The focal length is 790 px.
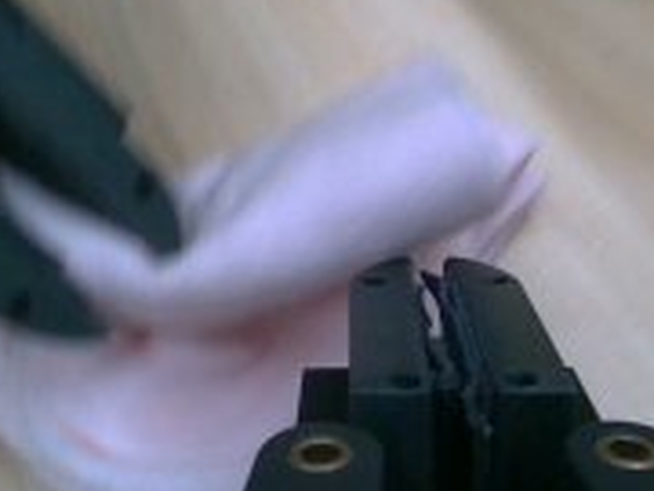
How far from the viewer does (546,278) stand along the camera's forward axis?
5.72 inches

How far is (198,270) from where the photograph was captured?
107mm

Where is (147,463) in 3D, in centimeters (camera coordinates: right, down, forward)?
(-2.5, 3.1, 11.1)

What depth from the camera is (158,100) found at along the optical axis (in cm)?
16.5

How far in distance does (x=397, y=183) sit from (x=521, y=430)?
39mm

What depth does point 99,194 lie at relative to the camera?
0.11 meters

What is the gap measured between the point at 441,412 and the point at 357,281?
0.071 feet

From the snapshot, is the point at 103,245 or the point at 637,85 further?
the point at 637,85

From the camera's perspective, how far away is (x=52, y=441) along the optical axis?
0.12 m

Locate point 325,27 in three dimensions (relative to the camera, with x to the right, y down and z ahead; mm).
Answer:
(0, -48, 177)

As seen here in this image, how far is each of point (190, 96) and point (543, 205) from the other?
0.247ft

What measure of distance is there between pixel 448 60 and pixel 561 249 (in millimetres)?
51

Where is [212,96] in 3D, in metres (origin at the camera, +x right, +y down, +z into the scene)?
(-0.023, -0.031, 0.166)

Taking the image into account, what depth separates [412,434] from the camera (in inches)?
2.63

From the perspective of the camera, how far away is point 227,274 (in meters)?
0.11

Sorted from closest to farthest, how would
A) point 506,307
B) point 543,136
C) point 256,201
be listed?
1. point 506,307
2. point 256,201
3. point 543,136

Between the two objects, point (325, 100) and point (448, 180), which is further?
point (325, 100)

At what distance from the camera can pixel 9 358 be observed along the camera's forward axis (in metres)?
0.12

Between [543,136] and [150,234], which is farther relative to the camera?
[543,136]

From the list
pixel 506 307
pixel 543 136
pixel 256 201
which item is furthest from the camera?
pixel 543 136

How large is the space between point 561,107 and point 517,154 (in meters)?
0.02

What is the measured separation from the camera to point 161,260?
108 millimetres
